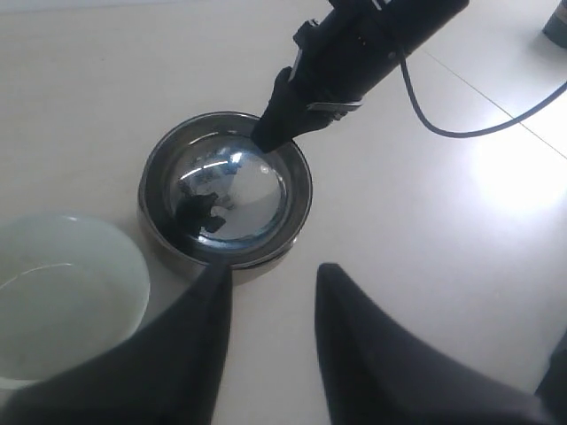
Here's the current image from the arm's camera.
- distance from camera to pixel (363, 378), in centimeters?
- approximately 7.0 cm
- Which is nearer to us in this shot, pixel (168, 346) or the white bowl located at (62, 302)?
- pixel (168, 346)
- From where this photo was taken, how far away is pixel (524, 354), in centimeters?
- approximately 43.7 cm
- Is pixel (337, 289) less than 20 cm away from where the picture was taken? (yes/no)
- yes
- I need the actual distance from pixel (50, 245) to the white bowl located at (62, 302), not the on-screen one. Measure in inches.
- approximately 1.7 in
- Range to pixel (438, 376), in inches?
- approximately 2.5 in
